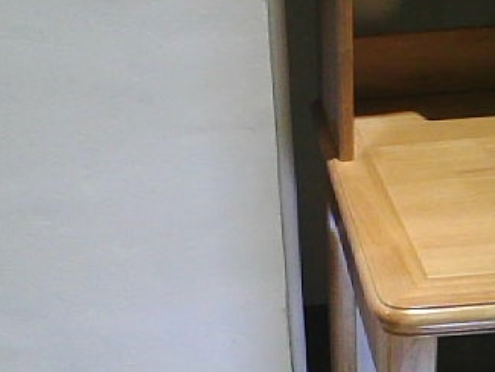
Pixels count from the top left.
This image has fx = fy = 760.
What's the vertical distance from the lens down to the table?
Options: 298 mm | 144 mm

298 mm

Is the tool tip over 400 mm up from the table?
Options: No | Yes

No

